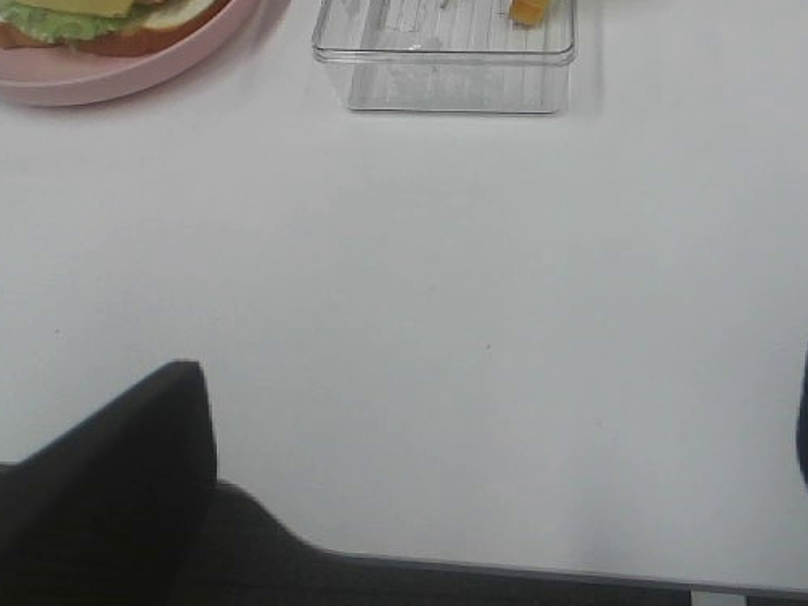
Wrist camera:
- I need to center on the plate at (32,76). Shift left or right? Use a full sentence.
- From the hand's current position, the plate at (32,76) is to the left.
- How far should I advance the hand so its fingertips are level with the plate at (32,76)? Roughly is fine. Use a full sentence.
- In the gripper's forward direction, the gap from the tips to the plate at (32,76) measures 35 centimeters.
